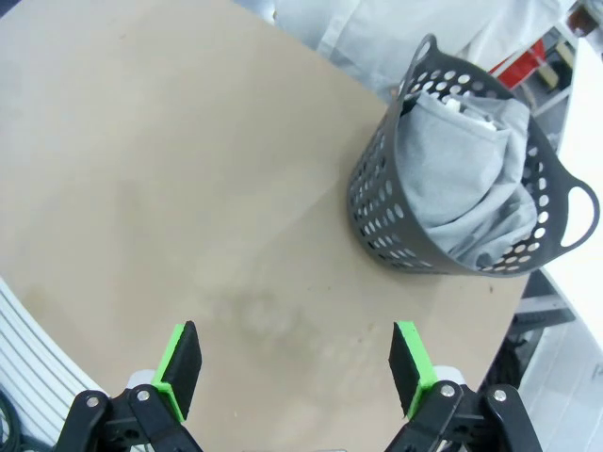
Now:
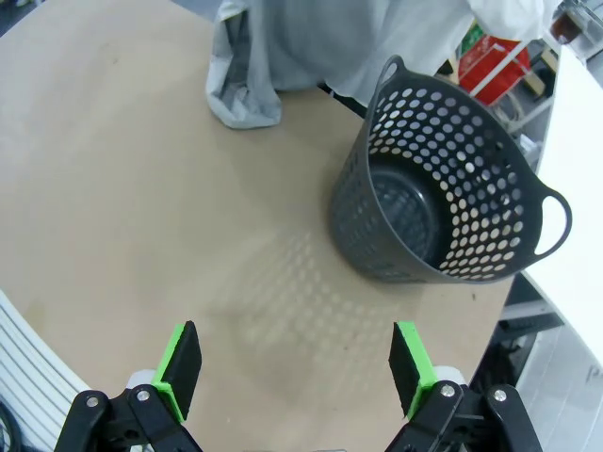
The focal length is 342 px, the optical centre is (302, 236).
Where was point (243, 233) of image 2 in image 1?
[255, 216]
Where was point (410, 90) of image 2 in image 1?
[439, 72]
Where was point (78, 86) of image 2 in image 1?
[83, 62]
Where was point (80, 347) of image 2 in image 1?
[80, 335]
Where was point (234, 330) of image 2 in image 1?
[243, 319]
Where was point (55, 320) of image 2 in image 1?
[54, 307]
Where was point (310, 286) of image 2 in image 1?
[325, 275]
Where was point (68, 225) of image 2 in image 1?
[69, 207]
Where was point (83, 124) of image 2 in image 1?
[87, 101]
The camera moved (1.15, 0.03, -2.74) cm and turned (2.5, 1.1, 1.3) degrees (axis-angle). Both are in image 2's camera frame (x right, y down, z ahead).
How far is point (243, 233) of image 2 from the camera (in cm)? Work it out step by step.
Match in image 1: (255, 216)
Lens distortion: small
Corrected for the turn = (255, 216) rotated by (-2.5, -1.1, -1.3) degrees = (248, 232)
Shift in x = 248 - 243 = 5 px, too small to triangulate
Depth ≈ 47.3 cm
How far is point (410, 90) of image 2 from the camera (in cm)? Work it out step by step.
Match in image 1: (439, 72)
Lens distortion: too large to triangulate
Depth ≈ 37.6 cm
